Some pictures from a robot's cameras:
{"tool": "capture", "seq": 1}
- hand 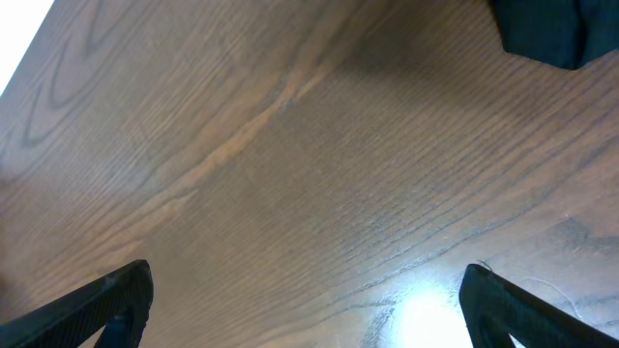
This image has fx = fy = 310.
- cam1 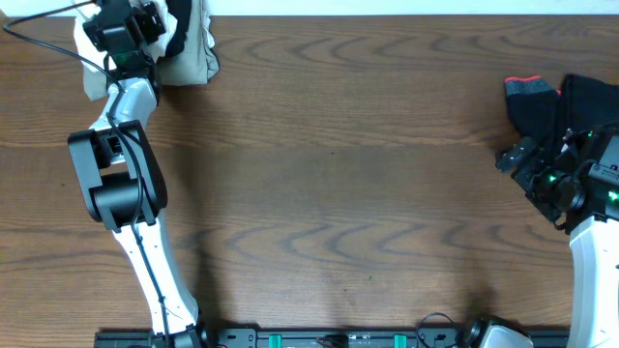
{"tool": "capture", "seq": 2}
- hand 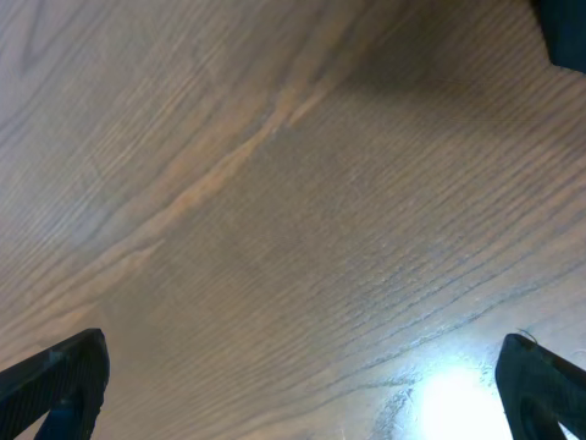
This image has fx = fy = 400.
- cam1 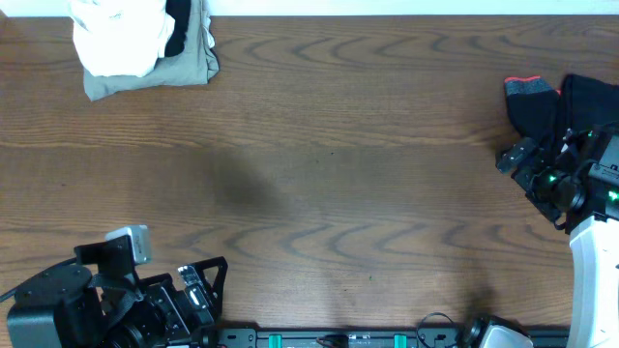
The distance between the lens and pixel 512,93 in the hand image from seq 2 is 20.8 centimetres.
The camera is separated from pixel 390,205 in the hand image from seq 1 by 24.0 centimetres.
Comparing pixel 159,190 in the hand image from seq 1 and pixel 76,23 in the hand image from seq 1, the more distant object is pixel 76,23 in the hand image from seq 1.
